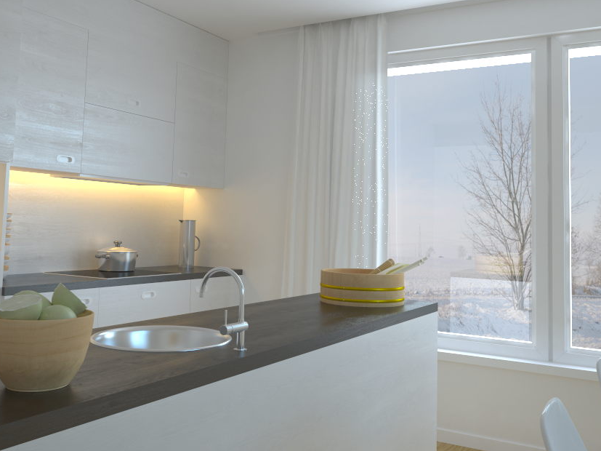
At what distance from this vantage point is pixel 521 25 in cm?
384

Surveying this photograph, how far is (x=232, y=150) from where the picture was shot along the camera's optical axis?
4877 mm

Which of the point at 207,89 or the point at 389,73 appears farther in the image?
the point at 207,89

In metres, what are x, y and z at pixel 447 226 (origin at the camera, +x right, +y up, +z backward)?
(0.94, 0.00, -4.15)

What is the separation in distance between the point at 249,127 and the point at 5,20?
6.90 ft

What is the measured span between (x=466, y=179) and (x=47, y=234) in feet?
8.69

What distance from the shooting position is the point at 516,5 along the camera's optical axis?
385 centimetres

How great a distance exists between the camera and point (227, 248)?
4883 mm

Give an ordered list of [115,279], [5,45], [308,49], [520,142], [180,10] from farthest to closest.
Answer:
[308,49], [180,10], [520,142], [115,279], [5,45]

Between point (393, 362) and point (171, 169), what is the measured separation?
239 centimetres

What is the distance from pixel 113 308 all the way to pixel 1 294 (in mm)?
731

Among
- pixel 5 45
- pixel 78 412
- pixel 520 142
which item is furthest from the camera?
pixel 520 142

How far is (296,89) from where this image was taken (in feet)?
14.8

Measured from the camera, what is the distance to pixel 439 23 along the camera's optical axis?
409cm

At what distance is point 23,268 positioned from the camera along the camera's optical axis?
3.83 meters

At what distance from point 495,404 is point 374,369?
183 cm

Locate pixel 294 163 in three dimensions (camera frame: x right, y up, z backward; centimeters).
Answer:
(-4, 44, -451)

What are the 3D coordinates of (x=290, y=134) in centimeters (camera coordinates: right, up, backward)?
(-7, 66, -463)

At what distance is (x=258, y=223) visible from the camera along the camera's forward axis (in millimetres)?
4748

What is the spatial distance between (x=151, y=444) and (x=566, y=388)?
2999 mm

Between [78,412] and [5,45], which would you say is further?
[5,45]

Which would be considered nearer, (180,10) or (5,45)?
(5,45)

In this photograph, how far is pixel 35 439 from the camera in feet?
3.63
